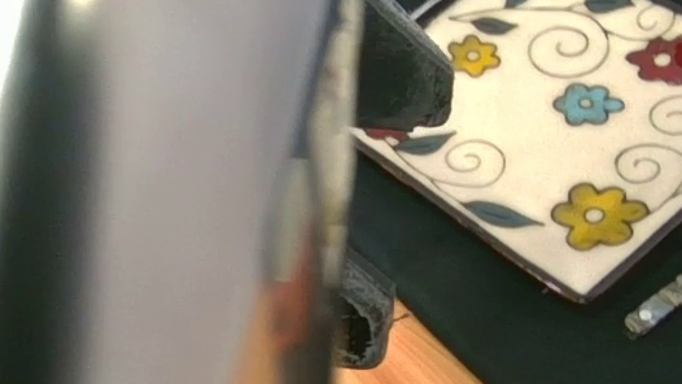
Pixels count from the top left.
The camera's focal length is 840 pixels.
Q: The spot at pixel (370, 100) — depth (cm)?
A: It's roughly 14.7 cm from the lens.
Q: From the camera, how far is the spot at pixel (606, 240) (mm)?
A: Depth: 488 mm.
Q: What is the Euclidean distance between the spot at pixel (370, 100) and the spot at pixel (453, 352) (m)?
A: Roughly 0.344 m.
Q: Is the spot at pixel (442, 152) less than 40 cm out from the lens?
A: No.
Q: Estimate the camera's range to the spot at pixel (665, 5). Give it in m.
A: 0.588 m or so.
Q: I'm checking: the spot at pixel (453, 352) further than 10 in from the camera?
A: Yes.
